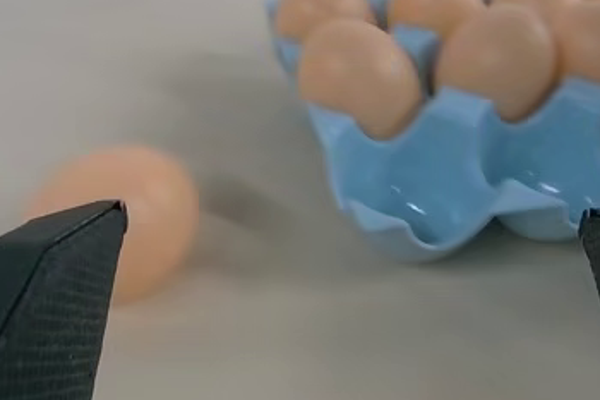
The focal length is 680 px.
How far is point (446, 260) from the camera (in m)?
0.214
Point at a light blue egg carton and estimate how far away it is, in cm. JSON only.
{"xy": [420, 191], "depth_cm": 21.0}
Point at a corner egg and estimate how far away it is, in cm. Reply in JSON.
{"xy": [355, 71], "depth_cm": 21.3}
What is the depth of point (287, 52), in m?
0.243
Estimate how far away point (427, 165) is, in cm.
21.0
